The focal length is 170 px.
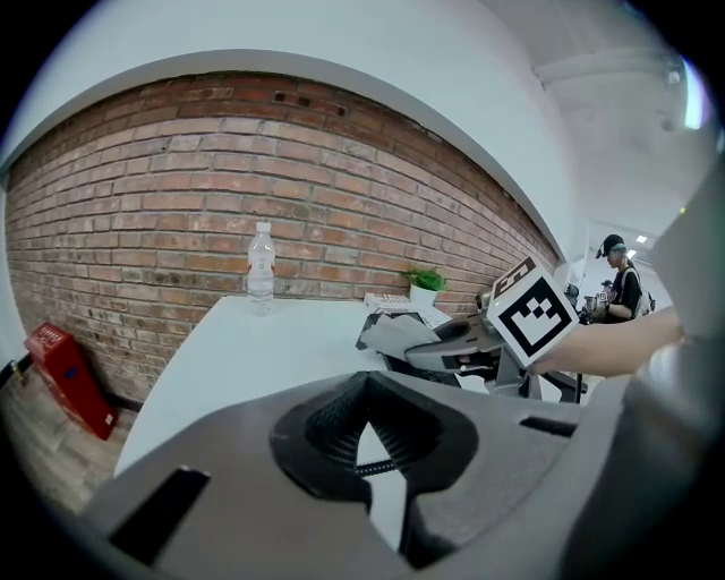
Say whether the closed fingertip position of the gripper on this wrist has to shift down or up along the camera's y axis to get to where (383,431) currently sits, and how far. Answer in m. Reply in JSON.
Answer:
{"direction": "down", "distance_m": 0.034}

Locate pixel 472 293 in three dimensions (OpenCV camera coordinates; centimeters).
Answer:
(63.3, 2.7, 90.7)

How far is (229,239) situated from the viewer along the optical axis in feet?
1.342

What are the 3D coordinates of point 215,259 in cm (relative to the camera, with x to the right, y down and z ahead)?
(-44.0, -8.7, 40.8)

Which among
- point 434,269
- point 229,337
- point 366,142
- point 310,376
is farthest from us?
point 434,269

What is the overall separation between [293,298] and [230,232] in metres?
0.280

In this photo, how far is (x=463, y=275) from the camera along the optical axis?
2.698 feet

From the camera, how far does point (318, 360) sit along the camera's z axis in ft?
0.995

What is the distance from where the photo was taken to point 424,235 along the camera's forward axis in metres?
0.648

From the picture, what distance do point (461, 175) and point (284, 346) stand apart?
36.01 inches

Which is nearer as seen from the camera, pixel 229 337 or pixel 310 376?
pixel 310 376

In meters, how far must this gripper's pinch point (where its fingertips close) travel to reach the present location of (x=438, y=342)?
0.123

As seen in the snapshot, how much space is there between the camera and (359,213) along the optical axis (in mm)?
530

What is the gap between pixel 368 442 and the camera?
0.172 metres

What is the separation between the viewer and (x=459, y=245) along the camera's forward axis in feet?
2.432

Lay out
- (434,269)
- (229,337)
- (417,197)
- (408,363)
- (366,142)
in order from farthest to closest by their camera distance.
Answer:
(434,269)
(417,197)
(366,142)
(229,337)
(408,363)

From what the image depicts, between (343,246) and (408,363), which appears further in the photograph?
(343,246)

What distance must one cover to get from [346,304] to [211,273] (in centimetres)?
44.6

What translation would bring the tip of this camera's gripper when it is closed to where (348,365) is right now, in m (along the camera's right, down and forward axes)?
(-0.039, 0.091, 0.198)

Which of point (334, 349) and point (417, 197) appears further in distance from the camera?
point (417, 197)

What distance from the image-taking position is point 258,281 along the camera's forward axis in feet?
1.183

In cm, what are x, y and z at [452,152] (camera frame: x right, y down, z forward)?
(37.4, -58.6, 56.7)

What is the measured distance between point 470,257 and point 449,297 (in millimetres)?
238

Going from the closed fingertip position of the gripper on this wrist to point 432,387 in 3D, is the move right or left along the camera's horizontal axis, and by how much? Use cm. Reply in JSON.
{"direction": "right", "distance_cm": 2.8}

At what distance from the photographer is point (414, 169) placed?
0.542 metres

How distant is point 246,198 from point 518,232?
1527 millimetres

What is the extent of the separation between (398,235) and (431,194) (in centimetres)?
22.4
